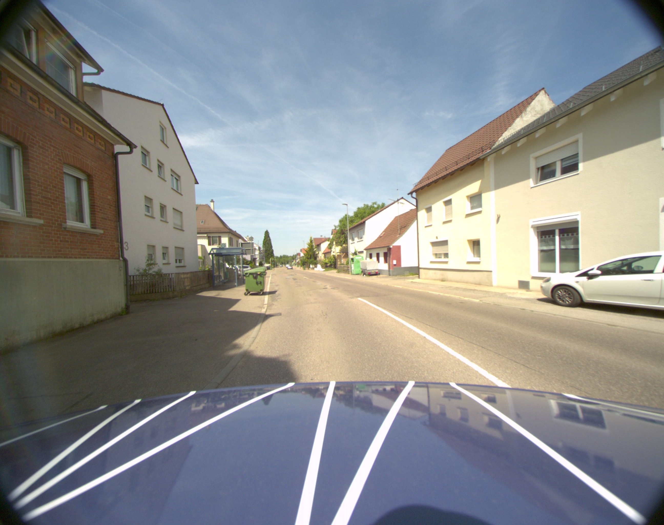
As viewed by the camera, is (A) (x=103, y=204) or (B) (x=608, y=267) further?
(A) (x=103, y=204)

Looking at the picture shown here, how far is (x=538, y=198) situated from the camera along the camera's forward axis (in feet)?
29.5

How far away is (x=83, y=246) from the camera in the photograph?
6.11 metres

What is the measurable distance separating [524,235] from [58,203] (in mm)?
14814

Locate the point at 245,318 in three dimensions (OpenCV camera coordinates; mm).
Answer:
(-2851, 1727, 7586)

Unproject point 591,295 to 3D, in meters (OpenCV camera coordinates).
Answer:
(6.71, 0.80, 6.05)

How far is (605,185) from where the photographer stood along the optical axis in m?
7.10

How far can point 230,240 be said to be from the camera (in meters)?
37.0

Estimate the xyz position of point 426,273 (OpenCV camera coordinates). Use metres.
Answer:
(6.51, 0.61, 16.30)

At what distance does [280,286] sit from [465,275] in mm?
12170

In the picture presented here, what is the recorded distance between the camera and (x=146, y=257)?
12.4m

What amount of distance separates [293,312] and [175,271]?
11.8 meters

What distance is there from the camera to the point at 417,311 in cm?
698

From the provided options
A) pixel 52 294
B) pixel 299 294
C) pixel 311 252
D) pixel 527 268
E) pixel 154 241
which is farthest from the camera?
pixel 311 252

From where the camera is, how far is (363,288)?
13.1 metres

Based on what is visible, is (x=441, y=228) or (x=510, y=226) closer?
(x=510, y=226)

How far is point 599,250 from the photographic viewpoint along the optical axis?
7334 mm

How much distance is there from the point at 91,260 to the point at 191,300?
18.0 feet

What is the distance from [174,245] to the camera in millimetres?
15714

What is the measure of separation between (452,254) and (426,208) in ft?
13.1

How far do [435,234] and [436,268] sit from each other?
2.22 meters

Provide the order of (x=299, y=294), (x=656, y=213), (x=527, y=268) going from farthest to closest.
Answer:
(x=299, y=294), (x=527, y=268), (x=656, y=213)
